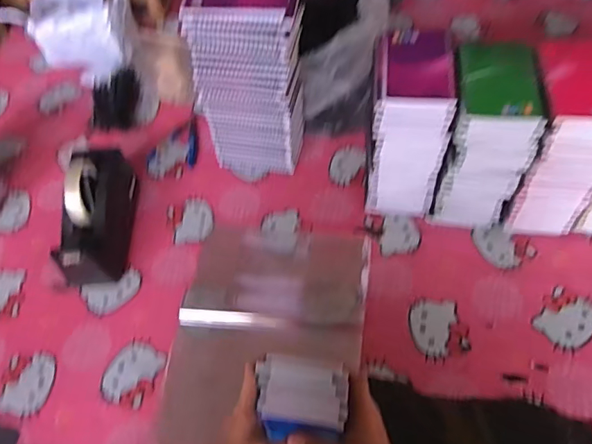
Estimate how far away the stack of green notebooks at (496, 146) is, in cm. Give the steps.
Edges: (508, 42), (480, 226)
True size ≈ 25.3 cm
Size in pixels = √((508 − 480)² + (226 − 42)²) = 186 px
Focal length ≈ 470 px
Distance from the camera = focal length × true size ÷ size in pixels = 470 × 25.3 ÷ 186 = 63.9 cm
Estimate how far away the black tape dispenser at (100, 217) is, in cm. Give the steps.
Edges: (105, 148), (84, 285)
True size ≈ 20.6 cm
Size in pixels = √((105 − 84)² + (285 − 148)²) = 139 px
Distance from the camera = focal length × true size ÷ size in pixels = 470 × 20.6 ÷ 139 = 69.7 cm
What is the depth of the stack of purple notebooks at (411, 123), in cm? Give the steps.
Edges: (421, 32), (404, 215)
True size ≈ 25.6 cm
Size in pixels = √((421 − 404)² + (215 − 32)²) = 184 px
Distance from the camera = focal length × true size ÷ size in pixels = 470 × 25.6 ÷ 184 = 65.4 cm
